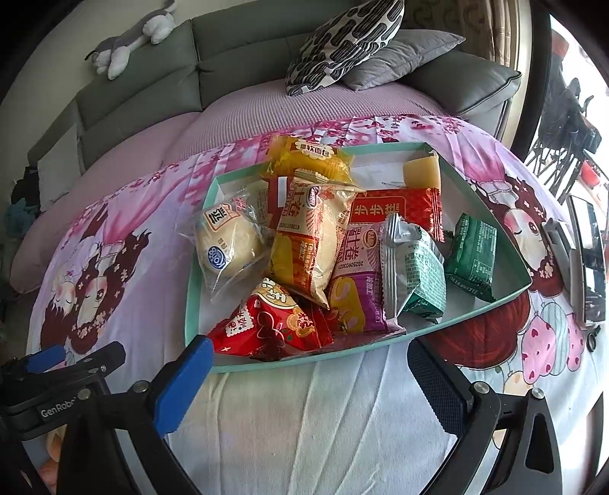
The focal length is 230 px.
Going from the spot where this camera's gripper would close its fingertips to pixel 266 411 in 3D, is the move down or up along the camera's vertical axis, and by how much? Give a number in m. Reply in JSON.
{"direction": "down", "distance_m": 0.067}

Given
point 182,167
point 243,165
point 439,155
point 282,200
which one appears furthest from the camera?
point 182,167

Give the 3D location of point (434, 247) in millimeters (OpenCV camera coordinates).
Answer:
(92, -16, 153)

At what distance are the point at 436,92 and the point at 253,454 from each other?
0.77 metres

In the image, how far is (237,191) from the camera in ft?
0.94

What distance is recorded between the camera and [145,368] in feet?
0.56

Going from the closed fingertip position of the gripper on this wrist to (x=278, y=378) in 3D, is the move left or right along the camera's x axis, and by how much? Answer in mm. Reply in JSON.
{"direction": "left", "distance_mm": 24}

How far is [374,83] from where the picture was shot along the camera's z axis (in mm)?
438

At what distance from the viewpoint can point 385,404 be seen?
13.8cm

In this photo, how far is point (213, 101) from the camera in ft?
2.43

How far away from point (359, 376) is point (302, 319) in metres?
0.06

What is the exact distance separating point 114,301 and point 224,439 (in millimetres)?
223

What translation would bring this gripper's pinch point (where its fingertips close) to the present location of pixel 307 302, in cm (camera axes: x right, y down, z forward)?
(-0.2, -1.3, 3.1)

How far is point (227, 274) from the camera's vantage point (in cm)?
16.4

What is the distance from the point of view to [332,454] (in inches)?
4.82

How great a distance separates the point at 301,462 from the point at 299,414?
0.04 m

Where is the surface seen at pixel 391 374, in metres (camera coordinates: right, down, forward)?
(0.059, 0.076, 0.149)

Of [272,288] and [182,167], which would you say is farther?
[182,167]

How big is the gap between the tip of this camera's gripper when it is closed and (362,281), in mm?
48

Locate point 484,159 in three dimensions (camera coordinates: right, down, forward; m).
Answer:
(0.290, -0.180, 0.275)

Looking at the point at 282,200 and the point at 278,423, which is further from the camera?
the point at 282,200

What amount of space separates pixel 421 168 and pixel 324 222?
0.408 feet

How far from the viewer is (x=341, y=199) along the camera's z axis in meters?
0.16

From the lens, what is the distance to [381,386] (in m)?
0.15

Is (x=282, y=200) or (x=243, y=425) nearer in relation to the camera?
(x=243, y=425)

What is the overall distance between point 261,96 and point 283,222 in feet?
1.85

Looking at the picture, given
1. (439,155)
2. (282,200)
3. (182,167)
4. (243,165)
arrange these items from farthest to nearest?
(182,167) > (243,165) > (439,155) > (282,200)
